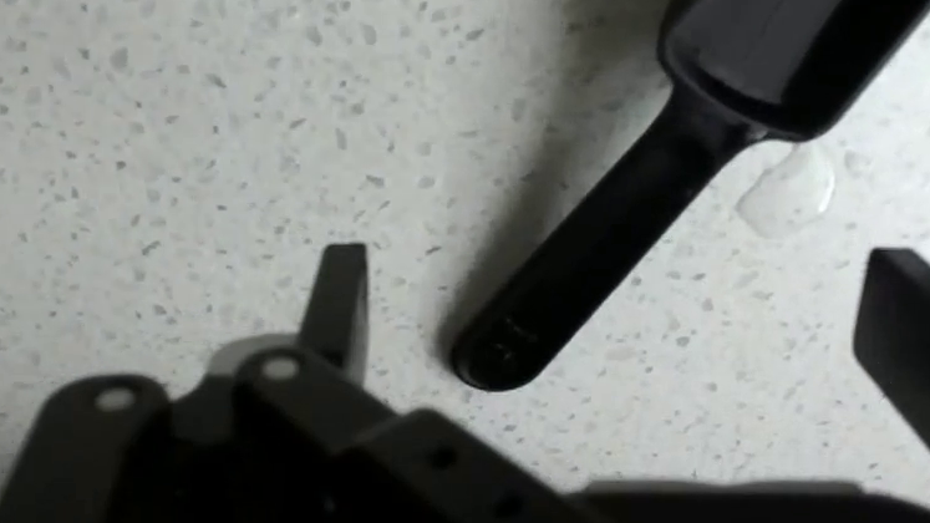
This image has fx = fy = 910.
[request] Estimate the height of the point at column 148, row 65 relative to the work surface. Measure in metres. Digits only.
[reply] 0.000
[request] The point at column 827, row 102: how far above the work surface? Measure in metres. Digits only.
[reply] 0.027
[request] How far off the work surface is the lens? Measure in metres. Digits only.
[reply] 0.188
